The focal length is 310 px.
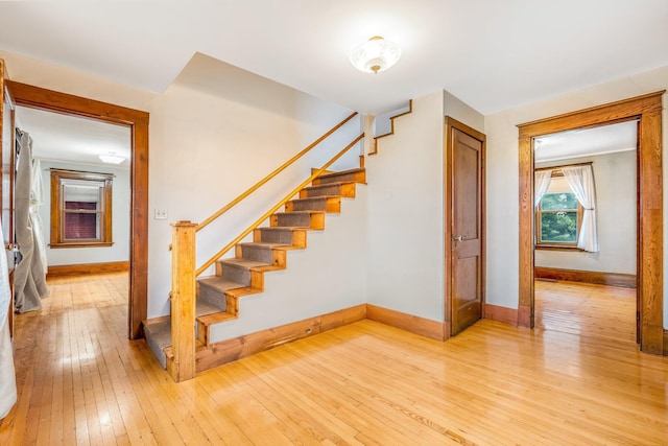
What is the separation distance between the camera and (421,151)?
314cm

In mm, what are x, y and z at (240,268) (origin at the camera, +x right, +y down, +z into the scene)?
(-888, 436, 2916)

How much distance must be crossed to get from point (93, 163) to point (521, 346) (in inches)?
331

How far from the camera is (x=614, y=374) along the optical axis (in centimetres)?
229

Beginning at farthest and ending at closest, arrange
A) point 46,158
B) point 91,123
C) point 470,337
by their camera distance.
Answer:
point 46,158 → point 91,123 → point 470,337

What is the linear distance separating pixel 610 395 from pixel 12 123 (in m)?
4.74

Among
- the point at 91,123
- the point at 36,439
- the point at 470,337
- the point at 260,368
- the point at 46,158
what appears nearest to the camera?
the point at 36,439

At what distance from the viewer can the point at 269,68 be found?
2.58 metres

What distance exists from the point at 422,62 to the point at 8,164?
10.8 ft

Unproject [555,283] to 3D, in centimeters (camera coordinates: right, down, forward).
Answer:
(424, 116, 587)

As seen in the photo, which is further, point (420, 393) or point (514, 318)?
point (514, 318)

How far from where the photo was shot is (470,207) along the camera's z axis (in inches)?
133

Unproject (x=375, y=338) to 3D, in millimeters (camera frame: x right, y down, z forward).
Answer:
(403, 1132, 2998)

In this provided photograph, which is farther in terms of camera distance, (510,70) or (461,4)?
(510,70)

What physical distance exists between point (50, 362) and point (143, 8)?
2.70 m

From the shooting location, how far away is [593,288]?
5320 millimetres

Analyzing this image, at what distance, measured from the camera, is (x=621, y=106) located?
9.12 ft

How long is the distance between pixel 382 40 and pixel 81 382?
313 centimetres

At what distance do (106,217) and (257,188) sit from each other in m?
5.55

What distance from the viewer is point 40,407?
72.4 inches

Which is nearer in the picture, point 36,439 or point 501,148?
point 36,439

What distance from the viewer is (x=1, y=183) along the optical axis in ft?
6.66

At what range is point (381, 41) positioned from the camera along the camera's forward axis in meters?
2.06
